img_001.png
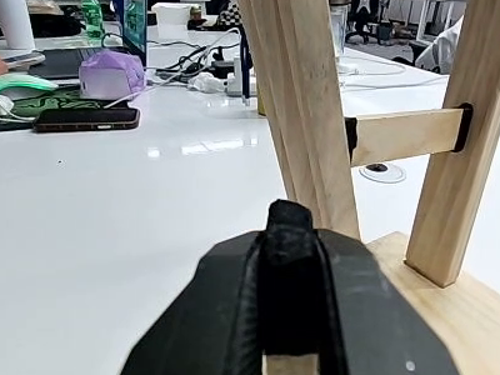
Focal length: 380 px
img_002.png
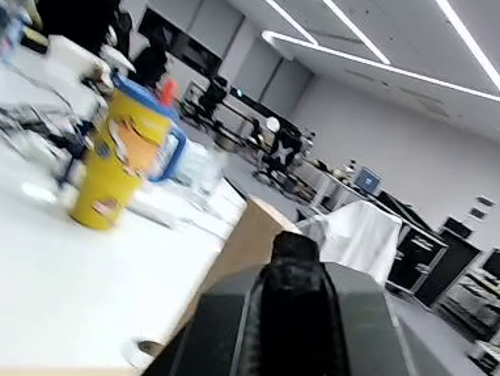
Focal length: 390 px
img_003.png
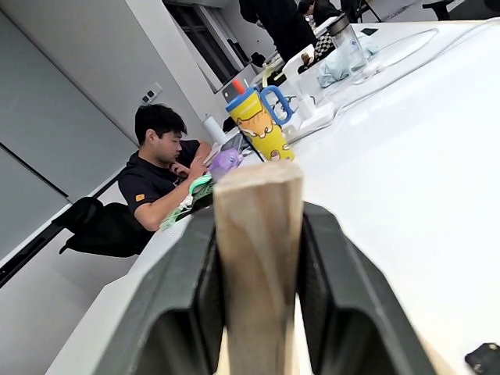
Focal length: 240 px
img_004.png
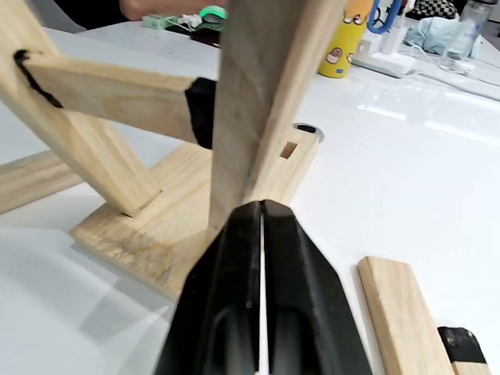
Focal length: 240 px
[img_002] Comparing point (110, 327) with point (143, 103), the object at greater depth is point (143, 103).
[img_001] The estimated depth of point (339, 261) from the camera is 7.6 cm.
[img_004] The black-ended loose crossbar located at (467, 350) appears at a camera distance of 15.9 cm.
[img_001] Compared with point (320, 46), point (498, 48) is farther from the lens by 7.3 cm.
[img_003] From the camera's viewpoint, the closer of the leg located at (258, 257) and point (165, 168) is the leg located at (258, 257).
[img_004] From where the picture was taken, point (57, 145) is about 14.4 cm away.
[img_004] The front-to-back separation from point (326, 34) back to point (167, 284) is 10.1 cm.
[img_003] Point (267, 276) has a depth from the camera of 6.9 cm.
